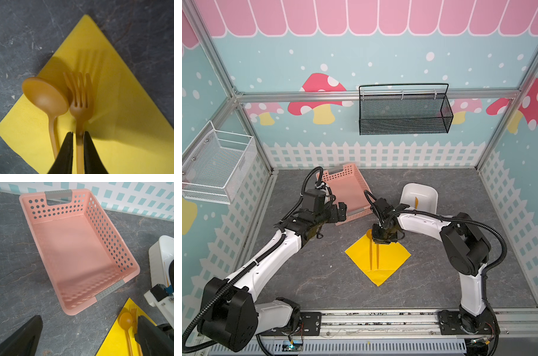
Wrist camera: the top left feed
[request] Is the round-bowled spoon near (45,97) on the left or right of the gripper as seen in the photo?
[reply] left
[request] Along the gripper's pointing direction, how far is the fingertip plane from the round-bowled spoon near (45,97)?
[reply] ~0.5 centimeters
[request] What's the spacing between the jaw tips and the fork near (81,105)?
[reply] ~3.5 centimeters
